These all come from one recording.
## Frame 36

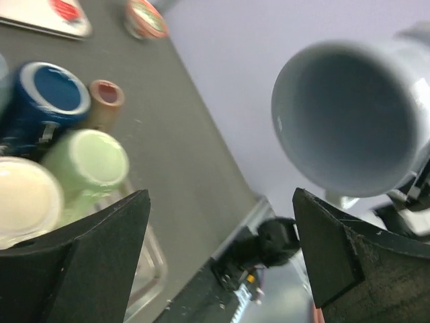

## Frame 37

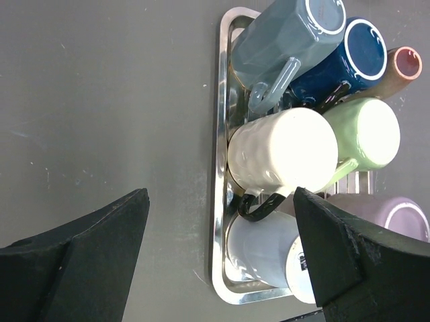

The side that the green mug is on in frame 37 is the right.
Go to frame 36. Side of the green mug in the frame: left.
